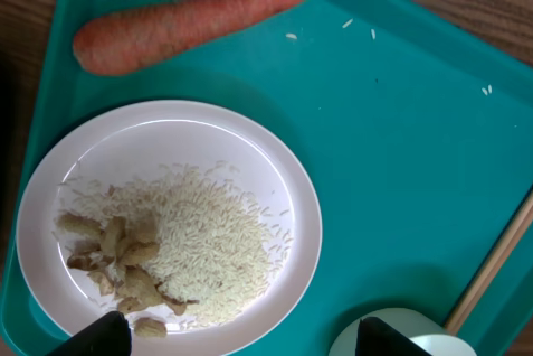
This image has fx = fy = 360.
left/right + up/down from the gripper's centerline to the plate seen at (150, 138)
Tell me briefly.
You'd go 2 inches to the left and 0 inches up.

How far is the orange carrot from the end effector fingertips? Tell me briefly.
About 6 inches straight-line.

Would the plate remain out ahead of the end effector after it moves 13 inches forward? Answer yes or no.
no

